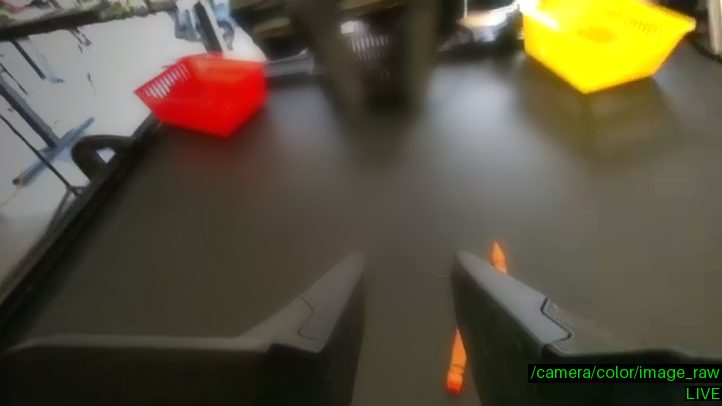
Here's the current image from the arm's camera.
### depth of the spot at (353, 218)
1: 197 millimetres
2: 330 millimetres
2

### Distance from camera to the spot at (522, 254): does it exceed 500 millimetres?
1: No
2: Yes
1

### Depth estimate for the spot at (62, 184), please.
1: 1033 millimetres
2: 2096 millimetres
2

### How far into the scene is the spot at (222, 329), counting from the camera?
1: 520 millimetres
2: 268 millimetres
2

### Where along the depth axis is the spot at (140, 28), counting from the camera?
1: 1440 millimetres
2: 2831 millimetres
2

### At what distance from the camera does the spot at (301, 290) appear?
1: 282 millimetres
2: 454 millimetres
1

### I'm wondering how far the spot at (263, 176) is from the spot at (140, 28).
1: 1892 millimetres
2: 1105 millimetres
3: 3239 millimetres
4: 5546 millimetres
3

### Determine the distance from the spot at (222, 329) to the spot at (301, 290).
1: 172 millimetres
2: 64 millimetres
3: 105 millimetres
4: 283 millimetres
2

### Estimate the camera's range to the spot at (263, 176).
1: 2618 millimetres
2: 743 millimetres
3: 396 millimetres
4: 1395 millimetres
3

